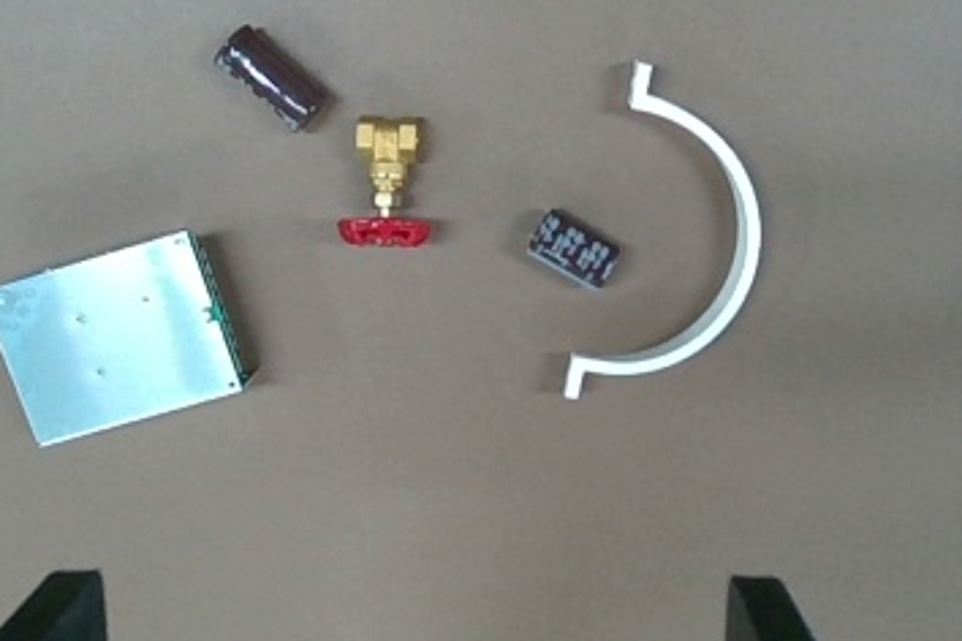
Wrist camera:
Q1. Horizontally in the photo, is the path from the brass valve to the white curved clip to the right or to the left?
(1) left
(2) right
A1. 2

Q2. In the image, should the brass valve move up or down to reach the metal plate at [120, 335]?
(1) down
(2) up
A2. 1

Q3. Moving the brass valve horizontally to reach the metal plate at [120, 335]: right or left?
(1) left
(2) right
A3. 1

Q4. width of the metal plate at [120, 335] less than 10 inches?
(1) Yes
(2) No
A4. 1

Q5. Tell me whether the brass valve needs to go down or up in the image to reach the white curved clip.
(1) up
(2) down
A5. 2

